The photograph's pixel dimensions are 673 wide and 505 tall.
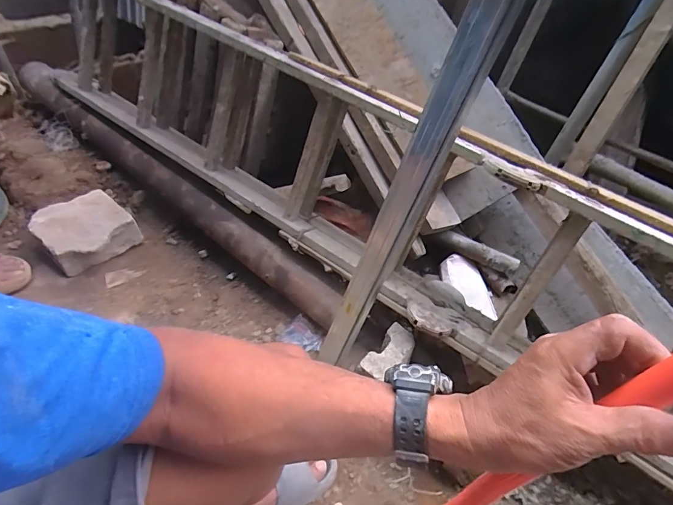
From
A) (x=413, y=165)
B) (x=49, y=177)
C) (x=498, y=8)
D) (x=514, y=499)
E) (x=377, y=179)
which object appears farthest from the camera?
(x=49, y=177)

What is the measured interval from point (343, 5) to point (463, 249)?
789 millimetres

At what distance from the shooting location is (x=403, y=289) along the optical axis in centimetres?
87.0

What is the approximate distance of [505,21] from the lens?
0.417 meters

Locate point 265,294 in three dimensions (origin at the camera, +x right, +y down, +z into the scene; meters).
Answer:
(-0.192, 0.113, 1.091)

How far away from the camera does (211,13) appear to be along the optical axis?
1.041 m

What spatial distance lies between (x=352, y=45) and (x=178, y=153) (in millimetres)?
575

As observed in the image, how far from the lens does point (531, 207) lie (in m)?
0.994

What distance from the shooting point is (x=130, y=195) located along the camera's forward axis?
118.1cm

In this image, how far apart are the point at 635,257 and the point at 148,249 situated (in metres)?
1.617

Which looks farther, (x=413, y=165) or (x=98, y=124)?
(x=98, y=124)

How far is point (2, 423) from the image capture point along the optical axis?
0.685 ft

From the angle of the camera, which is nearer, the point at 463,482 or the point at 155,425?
the point at 155,425

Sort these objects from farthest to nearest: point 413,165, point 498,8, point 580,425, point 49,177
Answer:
point 49,177 → point 413,165 → point 498,8 → point 580,425

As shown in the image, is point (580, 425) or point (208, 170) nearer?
point (580, 425)

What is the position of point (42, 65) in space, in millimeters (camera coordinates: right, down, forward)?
(-932, -595, 1269)

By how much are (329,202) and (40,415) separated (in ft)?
3.189

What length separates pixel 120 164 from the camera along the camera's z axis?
1177 millimetres

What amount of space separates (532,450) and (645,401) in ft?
0.236

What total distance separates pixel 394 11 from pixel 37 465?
4.005 ft

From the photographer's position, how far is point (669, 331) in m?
0.839

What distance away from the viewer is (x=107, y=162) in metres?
1.189

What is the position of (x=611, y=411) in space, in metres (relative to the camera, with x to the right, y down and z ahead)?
(0.166, 0.096, 0.234)
